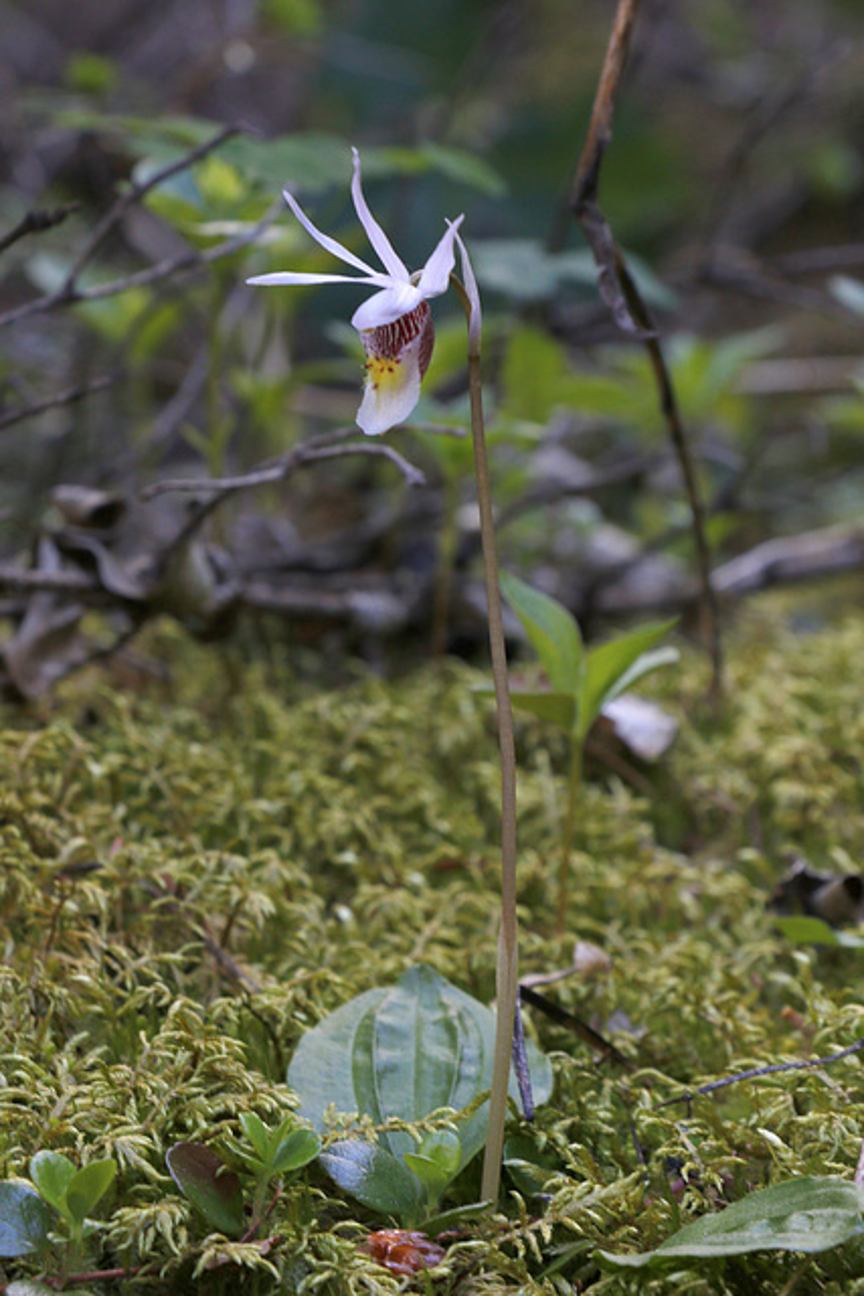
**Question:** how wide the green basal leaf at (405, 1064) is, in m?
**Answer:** around 0.031 meters

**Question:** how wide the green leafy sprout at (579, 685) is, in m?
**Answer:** around 0.029 meters

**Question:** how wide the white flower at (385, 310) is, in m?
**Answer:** around 0.025 meters

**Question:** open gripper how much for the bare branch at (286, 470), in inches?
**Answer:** around 0.2 inches

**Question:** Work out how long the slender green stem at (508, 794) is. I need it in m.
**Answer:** around 0.115 meters

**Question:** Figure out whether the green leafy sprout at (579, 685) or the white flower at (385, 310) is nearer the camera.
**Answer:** the white flower

